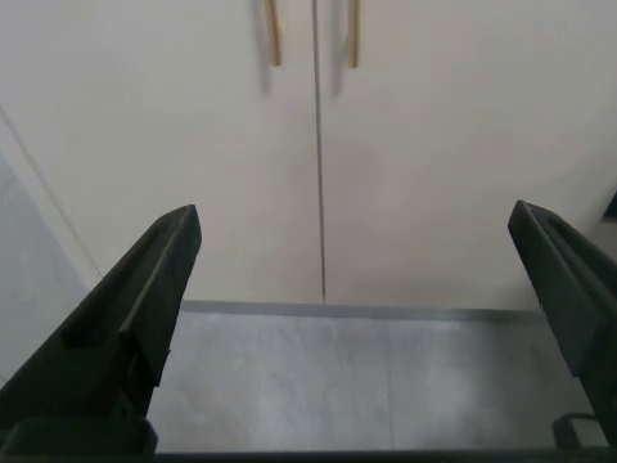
If I'm looking through this camera, how far away is the surface at (275, 108), in centimetres? Answer in JSON.
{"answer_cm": 54.0}
What's the difference between how far the surface at (279, 245) is and how far the cabinet doors at (432, 153) is from the camera, in centimetres? Answer in JSON.
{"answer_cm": 15.1}
Give the depth of the surface at (426, 79) relative to the camera. Measure in centimetres. Answer in JSON.
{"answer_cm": 49.6}
In this image, which is closer: the surface at (117, 220) or the surface at (390, 85)? Answer in JSON.
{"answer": "surface at (390, 85)"}
